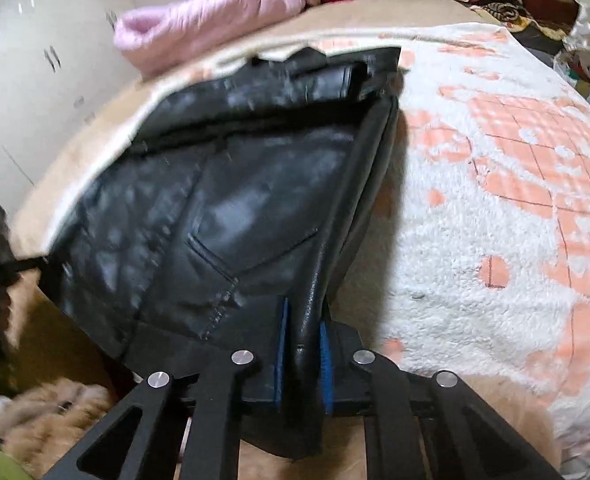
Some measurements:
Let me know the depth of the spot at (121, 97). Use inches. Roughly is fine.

43 inches.

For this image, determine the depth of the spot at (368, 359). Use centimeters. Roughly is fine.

8 centimeters.

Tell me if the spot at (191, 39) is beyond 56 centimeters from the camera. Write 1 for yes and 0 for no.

1

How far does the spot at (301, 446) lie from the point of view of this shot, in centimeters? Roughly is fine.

9 centimeters.

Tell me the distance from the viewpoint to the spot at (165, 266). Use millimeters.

223 millimeters.

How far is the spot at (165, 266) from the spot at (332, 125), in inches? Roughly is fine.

9 inches.

